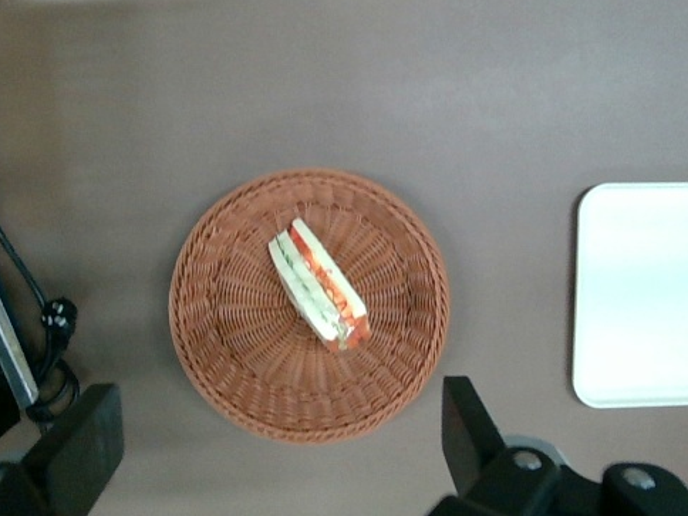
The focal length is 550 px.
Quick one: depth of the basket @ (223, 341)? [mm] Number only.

613

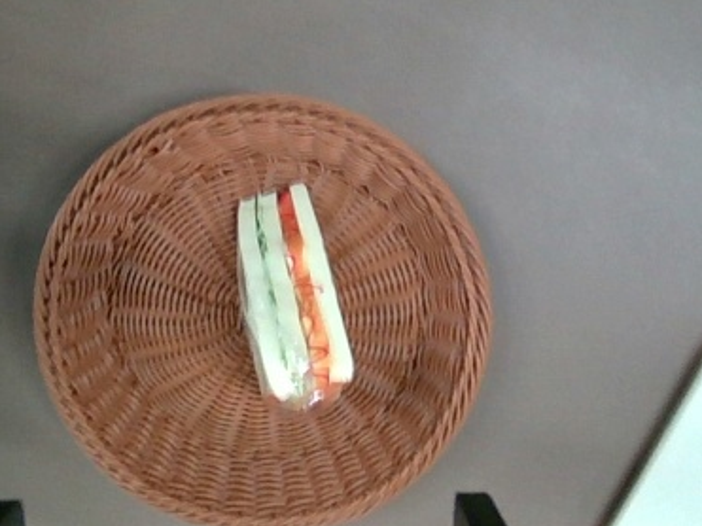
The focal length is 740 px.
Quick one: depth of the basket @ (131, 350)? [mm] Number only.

517

